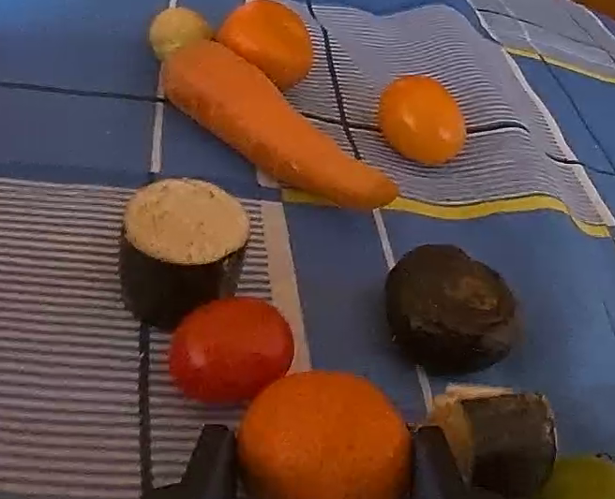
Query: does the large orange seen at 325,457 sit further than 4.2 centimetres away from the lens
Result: Yes
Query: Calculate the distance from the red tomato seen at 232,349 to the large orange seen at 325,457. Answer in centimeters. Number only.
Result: 3.8
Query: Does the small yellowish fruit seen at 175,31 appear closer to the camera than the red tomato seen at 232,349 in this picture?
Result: No
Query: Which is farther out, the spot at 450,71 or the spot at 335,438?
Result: spot at 450,71
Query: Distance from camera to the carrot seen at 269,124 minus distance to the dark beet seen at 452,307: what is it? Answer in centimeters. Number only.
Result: 3.5
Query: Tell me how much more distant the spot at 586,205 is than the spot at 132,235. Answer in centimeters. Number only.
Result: 11.5
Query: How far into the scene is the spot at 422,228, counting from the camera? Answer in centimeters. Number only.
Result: 20.6
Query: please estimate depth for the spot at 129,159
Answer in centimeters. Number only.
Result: 19.0
